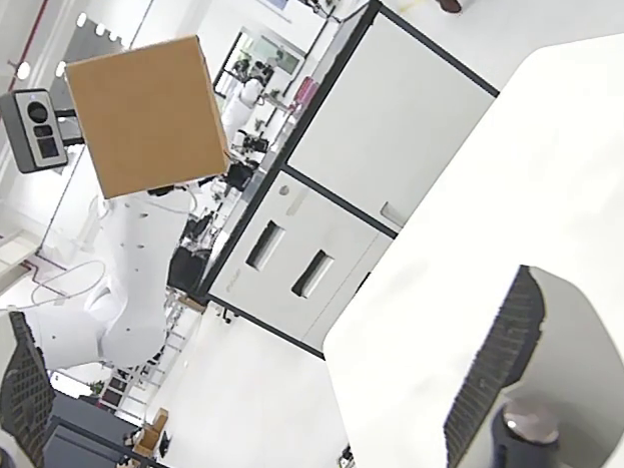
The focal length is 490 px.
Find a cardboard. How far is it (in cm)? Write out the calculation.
Location: (144, 107)
Endpoints: (132, 50), (164, 186)
Apparent size = sqrt((164 - 132)^2 + (186 - 50)^2) = 140 px
Physical size: about 8.3 cm
Distance from the camera = focal length * physical size / apparent size = 490 * 8.3 / 140 = 29.1 cm
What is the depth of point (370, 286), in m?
0.834
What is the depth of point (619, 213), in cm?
42.7
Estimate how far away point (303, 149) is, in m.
1.033
